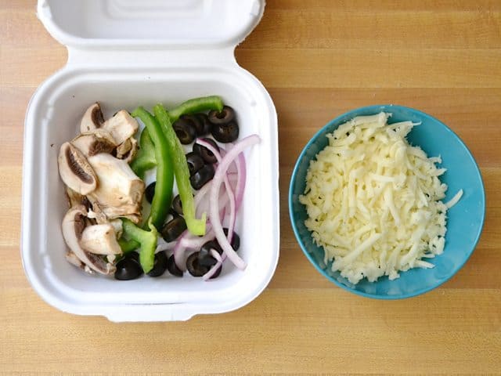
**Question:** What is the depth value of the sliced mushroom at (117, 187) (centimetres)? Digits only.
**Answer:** 50.6

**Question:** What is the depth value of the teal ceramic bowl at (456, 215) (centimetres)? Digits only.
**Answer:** 49.8

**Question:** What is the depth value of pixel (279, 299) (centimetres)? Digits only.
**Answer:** 51.9

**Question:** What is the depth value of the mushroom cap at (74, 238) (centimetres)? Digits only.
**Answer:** 50.5

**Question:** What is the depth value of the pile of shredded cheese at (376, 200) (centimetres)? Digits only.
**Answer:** 48.9

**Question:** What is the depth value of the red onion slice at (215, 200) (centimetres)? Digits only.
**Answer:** 51.5

